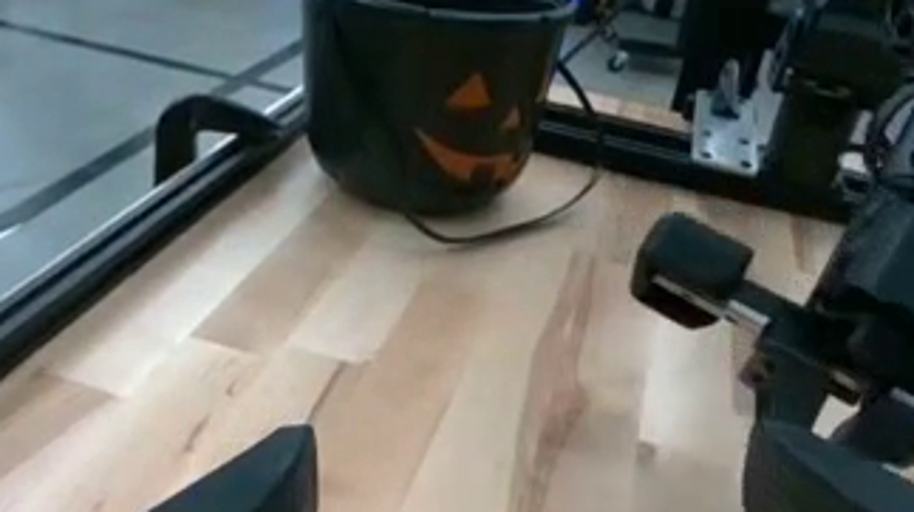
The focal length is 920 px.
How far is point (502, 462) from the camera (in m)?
0.40
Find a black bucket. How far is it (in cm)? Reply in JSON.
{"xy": [431, 26], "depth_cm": 50.3}
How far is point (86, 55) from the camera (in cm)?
302.9
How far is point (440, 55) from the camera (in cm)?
51.2
